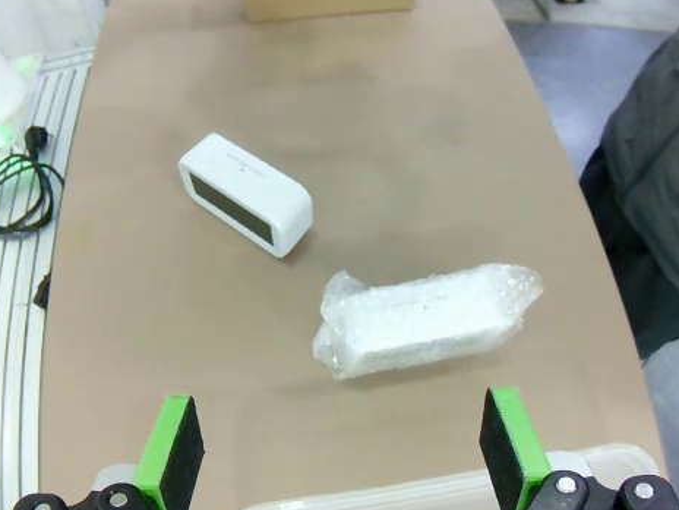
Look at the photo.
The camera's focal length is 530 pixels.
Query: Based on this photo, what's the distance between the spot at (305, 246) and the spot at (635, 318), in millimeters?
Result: 555 mm
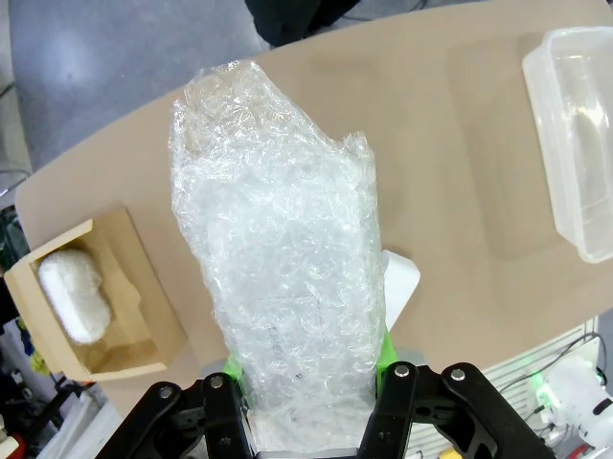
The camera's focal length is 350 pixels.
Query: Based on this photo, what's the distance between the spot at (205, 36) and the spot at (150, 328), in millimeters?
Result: 1235 mm
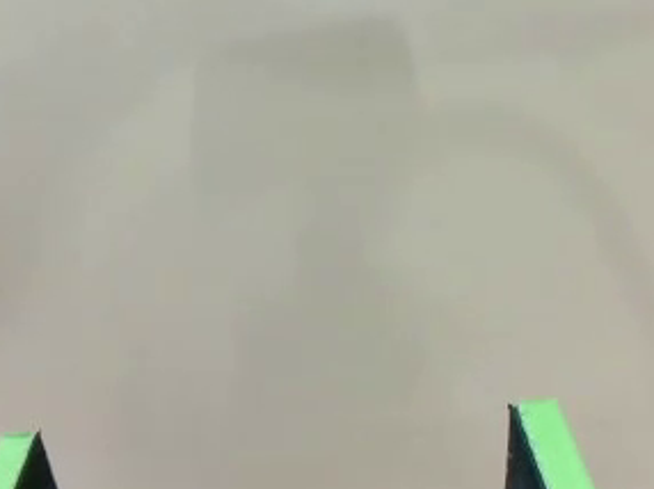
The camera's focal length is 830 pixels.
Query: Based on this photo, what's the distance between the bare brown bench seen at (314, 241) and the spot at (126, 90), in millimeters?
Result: 182 mm
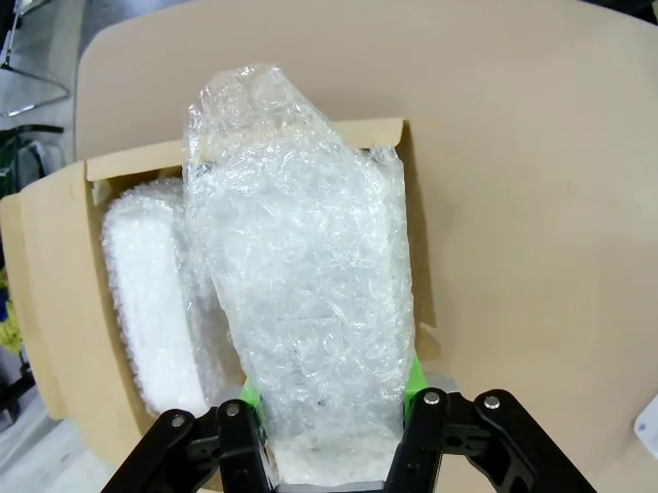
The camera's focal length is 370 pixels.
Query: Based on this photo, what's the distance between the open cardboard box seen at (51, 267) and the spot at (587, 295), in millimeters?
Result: 416 mm
